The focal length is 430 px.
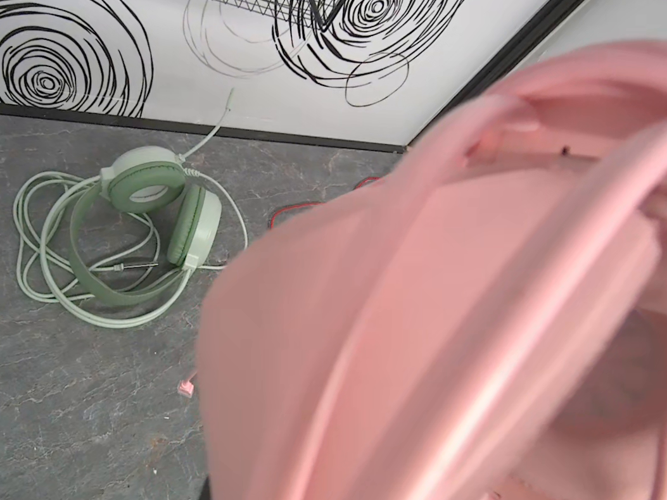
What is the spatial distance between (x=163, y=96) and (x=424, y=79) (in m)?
0.491

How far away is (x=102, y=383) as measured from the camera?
432 mm

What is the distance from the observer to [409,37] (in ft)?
2.491

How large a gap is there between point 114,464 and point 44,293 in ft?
0.649

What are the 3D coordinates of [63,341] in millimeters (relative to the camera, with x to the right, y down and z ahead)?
(-305, 98, 425)

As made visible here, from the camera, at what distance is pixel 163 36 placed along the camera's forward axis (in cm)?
56.6

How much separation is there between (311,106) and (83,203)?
0.471 metres

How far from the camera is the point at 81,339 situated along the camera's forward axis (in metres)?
0.437

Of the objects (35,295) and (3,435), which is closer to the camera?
(3,435)

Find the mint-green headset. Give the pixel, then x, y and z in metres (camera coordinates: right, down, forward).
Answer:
(159,218), at (-0.247, -0.041, 0.563)

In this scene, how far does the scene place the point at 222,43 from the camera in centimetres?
61.7

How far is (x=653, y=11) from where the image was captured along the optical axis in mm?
738

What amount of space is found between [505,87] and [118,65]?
64.4 centimetres

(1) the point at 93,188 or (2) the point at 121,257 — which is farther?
(2) the point at 121,257

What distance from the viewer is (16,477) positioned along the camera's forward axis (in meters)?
0.351

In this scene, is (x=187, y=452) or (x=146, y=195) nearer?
(x=187, y=452)

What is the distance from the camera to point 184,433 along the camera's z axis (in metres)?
0.462

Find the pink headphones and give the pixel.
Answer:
(488, 324)

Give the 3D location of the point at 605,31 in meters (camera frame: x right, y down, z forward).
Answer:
(0.407, -0.319, 0.780)
